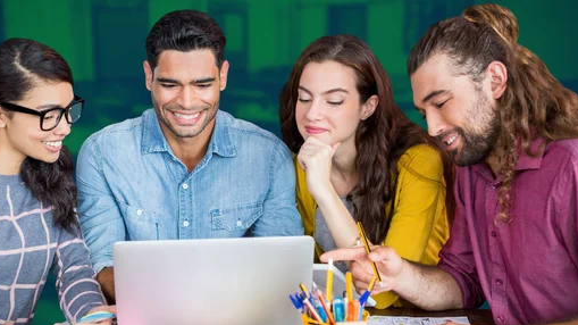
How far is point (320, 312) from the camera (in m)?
1.51
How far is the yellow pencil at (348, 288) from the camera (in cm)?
155.9
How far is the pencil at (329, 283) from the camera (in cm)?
155.2
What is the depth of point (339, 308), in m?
1.50
